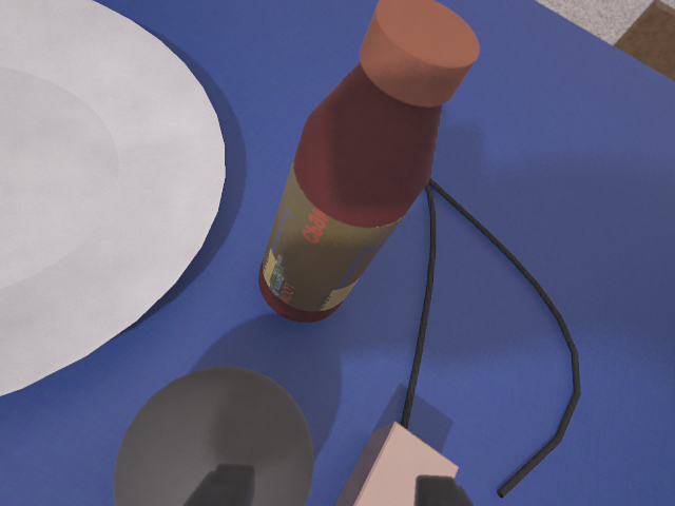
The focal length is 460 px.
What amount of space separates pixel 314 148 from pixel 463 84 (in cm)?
28.3

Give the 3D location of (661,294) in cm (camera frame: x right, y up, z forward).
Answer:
(22.9, -2.9, 32.2)

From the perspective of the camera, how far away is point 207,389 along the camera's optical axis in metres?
0.146

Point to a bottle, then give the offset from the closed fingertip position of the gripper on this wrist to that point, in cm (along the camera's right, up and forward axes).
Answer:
[364,157], offset (0.9, 7.5, 4.8)

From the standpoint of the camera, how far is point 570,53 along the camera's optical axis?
46.6 cm

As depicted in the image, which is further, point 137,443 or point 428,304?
point 428,304

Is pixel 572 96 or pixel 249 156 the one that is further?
pixel 572 96

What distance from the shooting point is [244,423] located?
0.455ft

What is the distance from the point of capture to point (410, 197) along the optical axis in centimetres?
15.2

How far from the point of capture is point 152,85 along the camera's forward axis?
262mm

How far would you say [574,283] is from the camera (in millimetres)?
303

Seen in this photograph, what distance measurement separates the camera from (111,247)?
0.703 feet

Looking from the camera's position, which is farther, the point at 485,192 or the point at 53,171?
the point at 485,192

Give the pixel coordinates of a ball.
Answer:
[212,435]

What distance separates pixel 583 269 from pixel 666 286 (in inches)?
2.78

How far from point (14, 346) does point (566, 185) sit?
36.2 centimetres

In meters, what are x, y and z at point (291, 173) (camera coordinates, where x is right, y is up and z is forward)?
(-0.017, 0.029, 0.167)

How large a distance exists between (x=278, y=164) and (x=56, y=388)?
0.164m

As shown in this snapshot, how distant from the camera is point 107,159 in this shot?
0.243m
